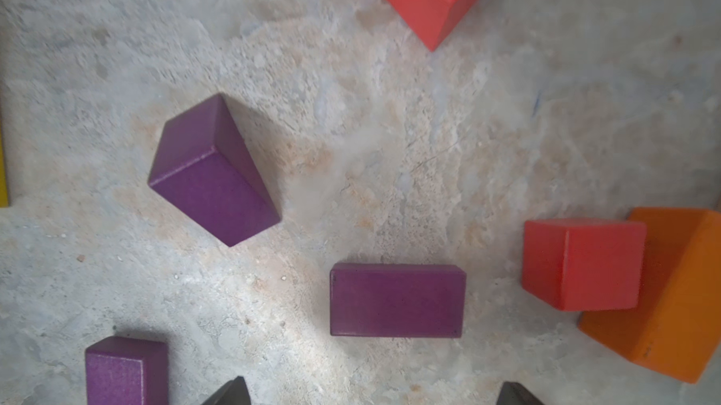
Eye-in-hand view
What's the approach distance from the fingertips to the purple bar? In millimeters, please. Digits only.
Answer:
17
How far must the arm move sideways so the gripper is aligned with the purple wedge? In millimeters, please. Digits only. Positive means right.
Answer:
-61
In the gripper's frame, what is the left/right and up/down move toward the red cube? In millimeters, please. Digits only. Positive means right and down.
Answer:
77, -34
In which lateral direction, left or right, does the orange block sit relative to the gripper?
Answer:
right
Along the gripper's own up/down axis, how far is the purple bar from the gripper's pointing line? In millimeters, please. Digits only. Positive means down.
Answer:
30
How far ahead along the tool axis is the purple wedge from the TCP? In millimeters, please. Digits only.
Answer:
36
